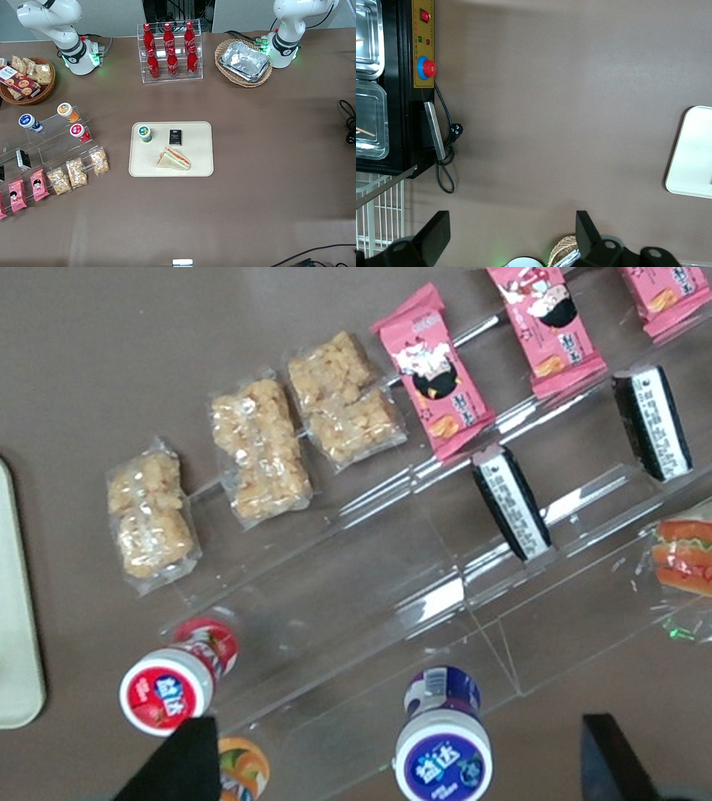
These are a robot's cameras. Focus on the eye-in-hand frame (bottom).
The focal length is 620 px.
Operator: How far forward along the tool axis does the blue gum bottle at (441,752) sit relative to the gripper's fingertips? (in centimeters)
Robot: 17.4cm.
